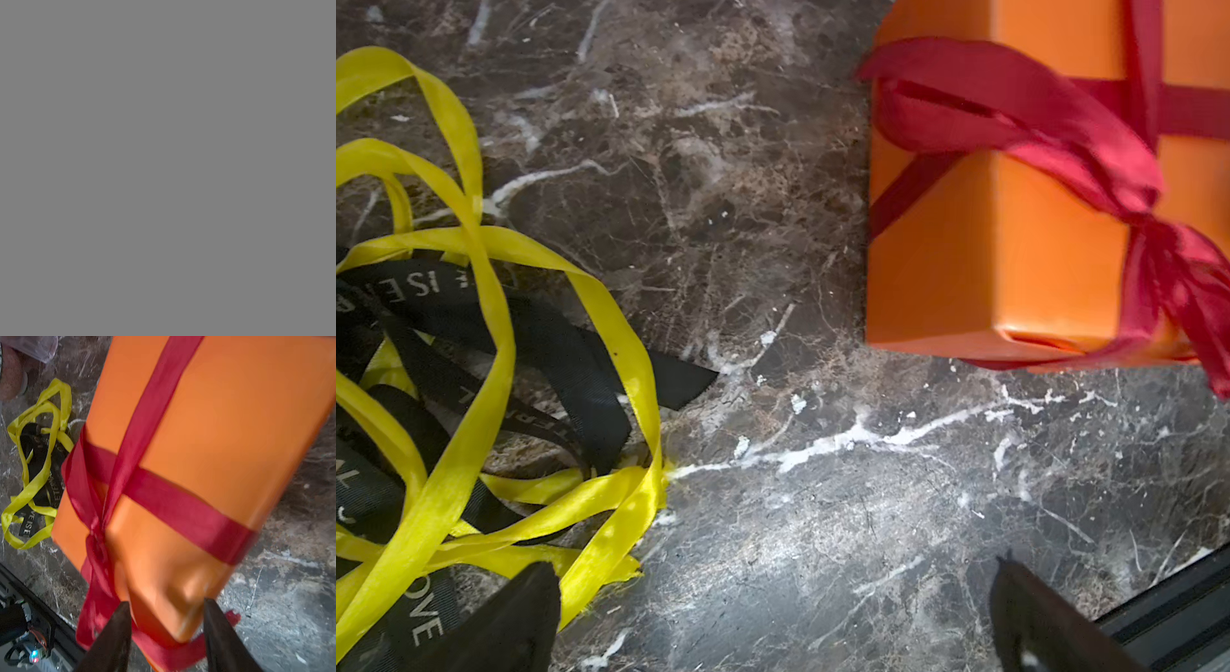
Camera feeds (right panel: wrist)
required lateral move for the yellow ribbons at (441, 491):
left
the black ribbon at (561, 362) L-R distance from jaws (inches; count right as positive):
-4.3
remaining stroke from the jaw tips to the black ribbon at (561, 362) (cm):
13.3
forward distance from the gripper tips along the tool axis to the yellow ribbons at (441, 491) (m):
0.070
